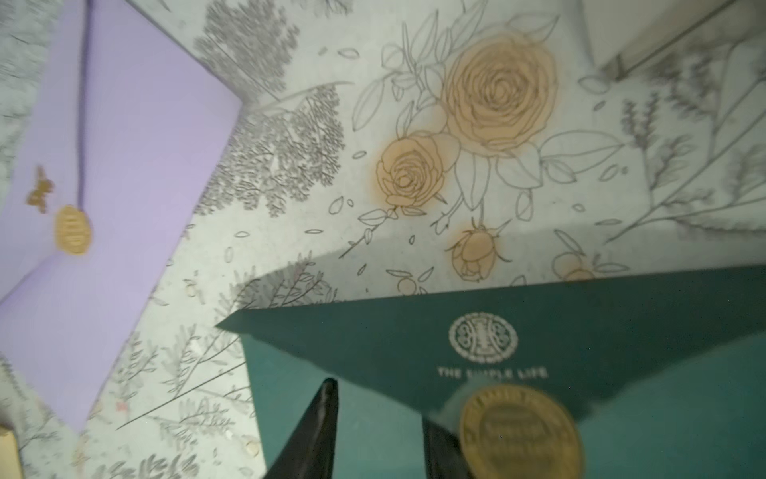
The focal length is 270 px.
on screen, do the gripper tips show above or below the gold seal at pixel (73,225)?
The gripper tips appear below the gold seal at pixel (73,225) in the photo.
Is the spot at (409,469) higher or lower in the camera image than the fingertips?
In the camera image, the spot at (409,469) appears lower than the fingertips.
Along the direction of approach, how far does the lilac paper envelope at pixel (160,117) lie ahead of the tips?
7.6 centimeters in the pointing direction.
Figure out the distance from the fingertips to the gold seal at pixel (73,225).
approx 18.7 centimeters
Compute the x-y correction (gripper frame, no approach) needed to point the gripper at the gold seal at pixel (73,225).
The gripper should go 17.1 centimeters left and 2.8 centimeters up.
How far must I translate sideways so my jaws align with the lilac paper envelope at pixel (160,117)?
From here, 10.6 centimeters left.
